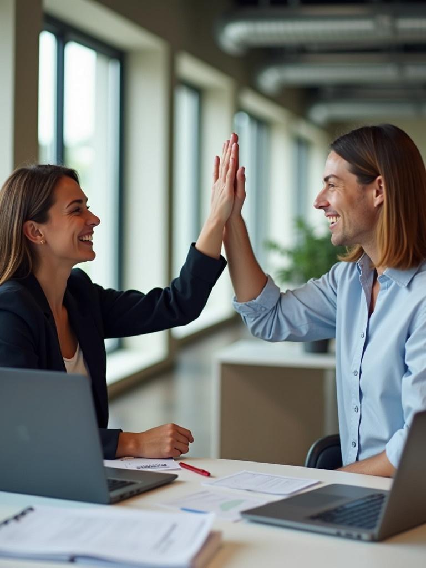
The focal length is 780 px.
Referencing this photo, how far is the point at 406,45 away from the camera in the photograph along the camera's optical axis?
11195 millimetres

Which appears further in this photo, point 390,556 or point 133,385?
point 133,385

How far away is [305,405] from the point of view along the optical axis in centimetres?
417

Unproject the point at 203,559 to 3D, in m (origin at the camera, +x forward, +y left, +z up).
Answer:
(1.27, 0.02, -0.45)

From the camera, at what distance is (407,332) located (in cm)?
211

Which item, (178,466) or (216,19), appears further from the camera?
(216,19)

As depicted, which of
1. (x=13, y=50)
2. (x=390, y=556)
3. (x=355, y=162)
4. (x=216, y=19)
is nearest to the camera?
(x=390, y=556)

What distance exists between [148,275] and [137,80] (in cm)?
177

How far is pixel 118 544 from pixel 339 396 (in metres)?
1.20

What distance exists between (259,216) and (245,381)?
28.4 ft

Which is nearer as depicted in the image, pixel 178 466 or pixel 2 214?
pixel 178 466

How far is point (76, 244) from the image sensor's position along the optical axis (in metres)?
2.34

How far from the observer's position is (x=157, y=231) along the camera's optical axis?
23.5 ft

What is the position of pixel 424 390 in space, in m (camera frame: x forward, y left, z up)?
(2.00, -0.54, -0.27)

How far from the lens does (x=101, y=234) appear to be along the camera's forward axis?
700 centimetres

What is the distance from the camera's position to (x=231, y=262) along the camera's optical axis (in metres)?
2.47

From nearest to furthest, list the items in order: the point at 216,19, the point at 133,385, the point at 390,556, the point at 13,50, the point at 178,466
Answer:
the point at 390,556, the point at 178,466, the point at 13,50, the point at 133,385, the point at 216,19

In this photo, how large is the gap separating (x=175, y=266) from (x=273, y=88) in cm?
303

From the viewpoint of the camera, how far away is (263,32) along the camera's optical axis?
730 centimetres

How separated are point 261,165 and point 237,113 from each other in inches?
66.9

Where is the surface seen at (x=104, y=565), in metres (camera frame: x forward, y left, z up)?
(1.27, 0.18, -0.46)

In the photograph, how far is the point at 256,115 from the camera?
1191 centimetres

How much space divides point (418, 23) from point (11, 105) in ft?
14.0
